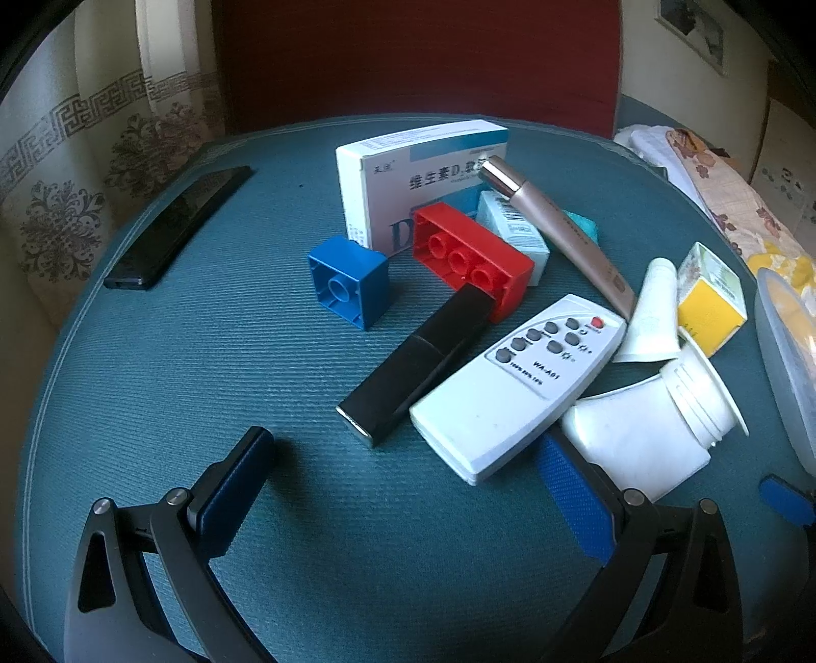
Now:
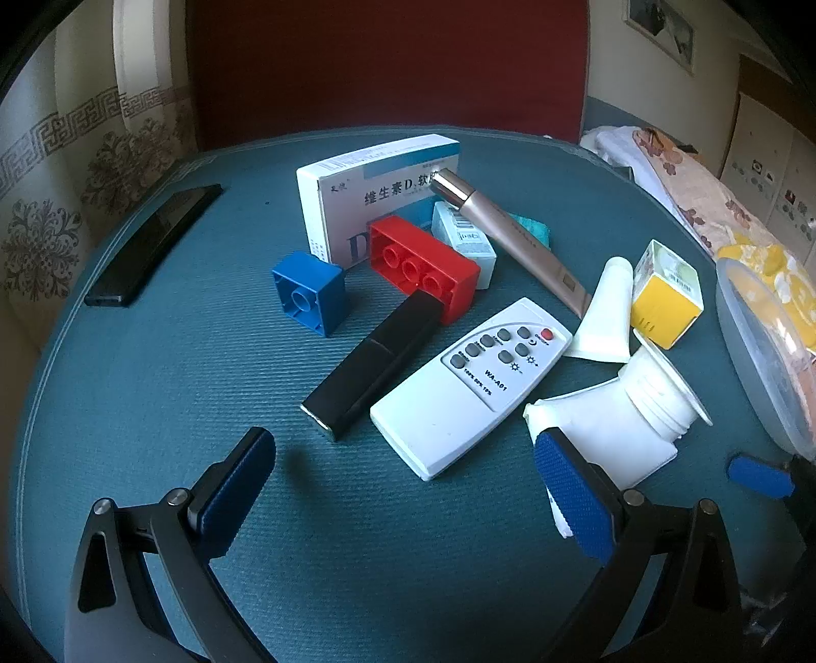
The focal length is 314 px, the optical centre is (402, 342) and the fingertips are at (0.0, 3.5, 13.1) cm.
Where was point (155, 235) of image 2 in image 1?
[181, 217]
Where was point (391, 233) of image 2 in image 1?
[439, 220]
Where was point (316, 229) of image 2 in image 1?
[357, 213]
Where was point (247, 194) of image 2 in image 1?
[278, 176]
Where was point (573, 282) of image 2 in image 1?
[622, 283]
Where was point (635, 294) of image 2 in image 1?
[680, 297]
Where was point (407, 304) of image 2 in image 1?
[456, 299]
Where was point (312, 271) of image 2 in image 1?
[352, 257]
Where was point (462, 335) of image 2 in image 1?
[510, 330]
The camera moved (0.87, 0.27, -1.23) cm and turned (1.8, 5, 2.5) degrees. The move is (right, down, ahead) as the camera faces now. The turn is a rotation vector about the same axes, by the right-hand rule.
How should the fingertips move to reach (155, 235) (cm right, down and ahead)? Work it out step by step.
Same point in image 1: (181, 217)
Lens distortion: too large to triangulate
Estimated depth ≈ 20.1 cm
Right of the camera ≈ -21.8 cm
Down from the camera ≈ -9.5 cm
Offset = (right, down, depth) − fingertips = (-21.8, -9.5, 20.1) − (0.0, 3.5, 13.1) = (-21.8, -13.0, 7.0) cm
Between the fingers? no
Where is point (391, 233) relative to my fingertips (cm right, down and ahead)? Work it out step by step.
Same point in image 1: (439, 220)
Lens distortion: too large to triangulate
Estimated depth ≈ 15.9 cm
Right of the camera ≈ -0.6 cm
Down from the camera ≈ -5.8 cm
Offset = (right, down, depth) − fingertips = (-0.6, -5.8, 15.9) − (0.0, 3.5, 13.1) = (-0.6, -9.3, 2.8) cm
Between the fingers? no
